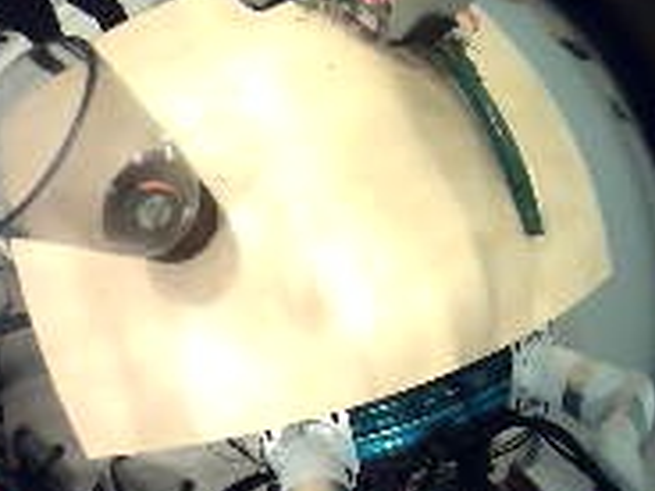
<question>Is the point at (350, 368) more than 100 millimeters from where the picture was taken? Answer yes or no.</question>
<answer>Yes.</answer>
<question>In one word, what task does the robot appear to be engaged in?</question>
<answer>Arranging</answer>
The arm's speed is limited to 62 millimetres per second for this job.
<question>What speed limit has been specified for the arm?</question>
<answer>62 millimetres per second</answer>
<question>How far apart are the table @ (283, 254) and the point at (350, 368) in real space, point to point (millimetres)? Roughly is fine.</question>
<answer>168 millimeters.</answer>
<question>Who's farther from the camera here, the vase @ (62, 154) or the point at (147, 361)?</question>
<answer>The point at (147, 361).</answer>
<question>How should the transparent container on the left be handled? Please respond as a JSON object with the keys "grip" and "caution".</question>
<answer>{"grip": "gentle and steady", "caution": "it may be fragile, so avoid squeezing or knocking it over"}</answer>
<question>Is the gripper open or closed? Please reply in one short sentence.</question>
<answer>It cannot be determined clearly from this view whether the gripper is open or closed.</answer>
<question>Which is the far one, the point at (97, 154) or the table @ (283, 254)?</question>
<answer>The table @ (283, 254).</answer>
